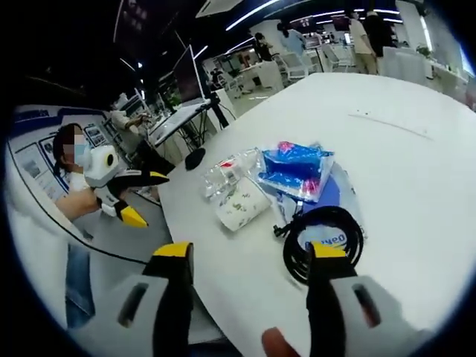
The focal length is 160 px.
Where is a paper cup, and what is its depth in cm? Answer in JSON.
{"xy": [247, 200], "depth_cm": 23.9}
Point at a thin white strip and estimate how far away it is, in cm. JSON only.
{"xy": [240, 44], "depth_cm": 390.8}
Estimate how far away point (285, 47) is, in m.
2.26
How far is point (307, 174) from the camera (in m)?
0.25
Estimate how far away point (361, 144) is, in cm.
27.7
